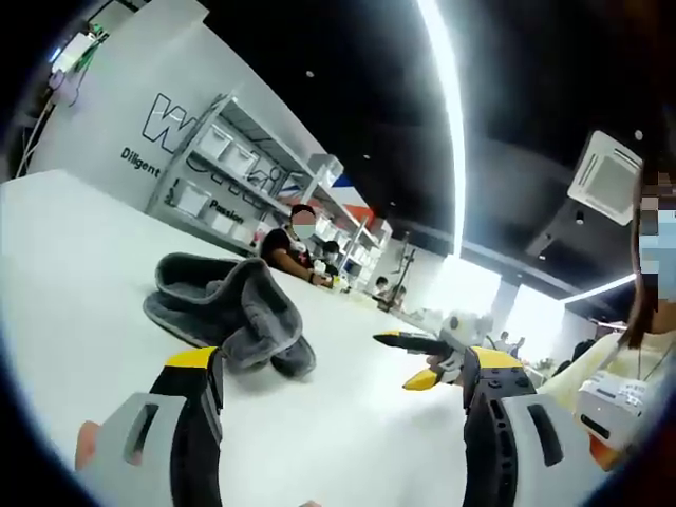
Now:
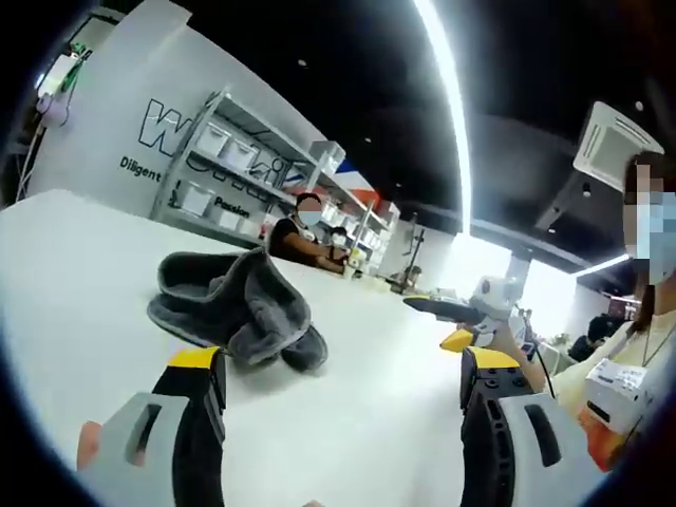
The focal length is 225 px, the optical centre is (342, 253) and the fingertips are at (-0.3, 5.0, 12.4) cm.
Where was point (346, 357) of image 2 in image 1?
[334, 368]
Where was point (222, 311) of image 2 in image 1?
[218, 313]
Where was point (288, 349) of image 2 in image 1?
[278, 355]
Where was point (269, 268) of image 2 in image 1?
[267, 277]
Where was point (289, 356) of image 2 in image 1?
[279, 362]
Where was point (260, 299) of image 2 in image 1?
[256, 305]
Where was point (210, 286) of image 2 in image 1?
[207, 289]
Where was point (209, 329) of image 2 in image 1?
[205, 329]
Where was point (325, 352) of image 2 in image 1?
[314, 361]
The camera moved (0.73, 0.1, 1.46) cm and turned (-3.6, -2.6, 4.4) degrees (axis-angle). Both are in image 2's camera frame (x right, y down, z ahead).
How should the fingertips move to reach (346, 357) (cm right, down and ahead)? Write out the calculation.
Match in image 1: (334, 368)
Lens distortion: small
Without the rotation = (334, 368) rotated by (3.6, 2.6, -4.4) degrees = (352, 351)
Shift in x = 352 - 346 = 6 px, too small to triangulate
Depth by eye ~ 34.0 cm
Right of the camera ~ 0.8 cm
Down from the camera ~ 17.1 cm
Offset = (right, down, depth) - fingertips = (0.8, 17.1, 34.0) - (-0.3, 5.0, 12.4) = (1.1, 12.1, 21.6) cm
Between the fingers? no
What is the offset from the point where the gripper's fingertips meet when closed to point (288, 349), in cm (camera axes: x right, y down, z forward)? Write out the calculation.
Match in image 1: (278, 355)
Lens distortion: too large to triangulate
Depth by eye ~ 26.0 cm
Right of the camera ~ -6.7 cm
Down from the camera ~ 12.1 cm
Offset = (right, down, depth) - fingertips = (-6.7, 12.1, 26.0) - (-0.3, 5.0, 12.4) = (-6.4, 7.1, 13.6) cm
Between the fingers? no
